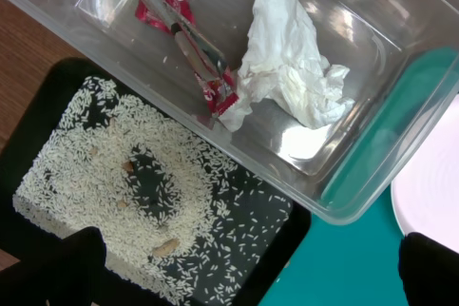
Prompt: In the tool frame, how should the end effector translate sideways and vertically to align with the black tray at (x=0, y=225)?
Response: left by 24.6 centimetres and down by 13.7 centimetres

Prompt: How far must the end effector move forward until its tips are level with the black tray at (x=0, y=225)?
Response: about 15.6 centimetres

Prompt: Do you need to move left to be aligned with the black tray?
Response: yes

